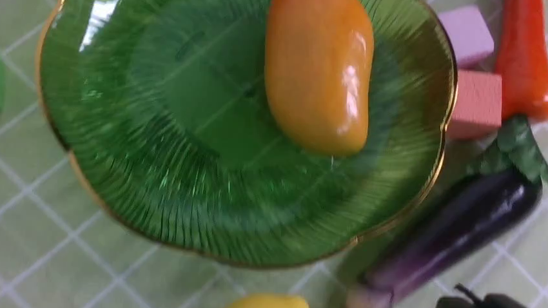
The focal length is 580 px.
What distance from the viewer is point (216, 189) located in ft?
1.184

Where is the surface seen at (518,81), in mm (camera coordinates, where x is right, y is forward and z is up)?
(161, 399, 47)

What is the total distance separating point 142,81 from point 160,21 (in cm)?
4.3

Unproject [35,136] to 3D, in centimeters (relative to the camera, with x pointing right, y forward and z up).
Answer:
(-14.7, 35.6, 1.1)

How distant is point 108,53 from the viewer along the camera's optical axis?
0.369 meters

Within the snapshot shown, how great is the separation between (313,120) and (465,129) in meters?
0.117

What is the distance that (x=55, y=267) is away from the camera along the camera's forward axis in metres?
0.335

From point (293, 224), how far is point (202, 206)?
0.057 meters

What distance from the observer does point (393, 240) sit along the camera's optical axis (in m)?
0.365

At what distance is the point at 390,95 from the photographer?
1.243 ft

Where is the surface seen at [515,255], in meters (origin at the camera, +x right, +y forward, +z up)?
(0.164, 0.403, -0.070)

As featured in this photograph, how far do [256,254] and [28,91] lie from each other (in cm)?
17.8

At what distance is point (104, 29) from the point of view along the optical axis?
36.7 centimetres

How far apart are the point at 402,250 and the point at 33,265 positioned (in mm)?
220

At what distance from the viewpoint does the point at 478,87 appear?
0.385 meters

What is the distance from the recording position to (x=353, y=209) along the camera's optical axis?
35.5cm

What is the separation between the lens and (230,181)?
0.367 metres

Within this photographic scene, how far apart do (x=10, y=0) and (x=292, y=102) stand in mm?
201
